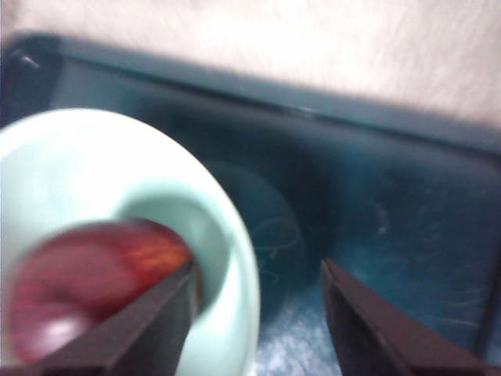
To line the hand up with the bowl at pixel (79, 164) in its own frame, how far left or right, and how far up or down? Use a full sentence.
The gripper should go 7.1 centimeters to the left and 3.0 centimeters up.
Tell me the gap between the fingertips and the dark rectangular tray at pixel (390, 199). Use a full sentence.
The dark rectangular tray at pixel (390, 199) lies roughly 6.1 centimeters from the fingertips.
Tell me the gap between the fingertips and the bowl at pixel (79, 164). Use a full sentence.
The bowl at pixel (79, 164) lies roughly 8.3 centimeters from the fingertips.
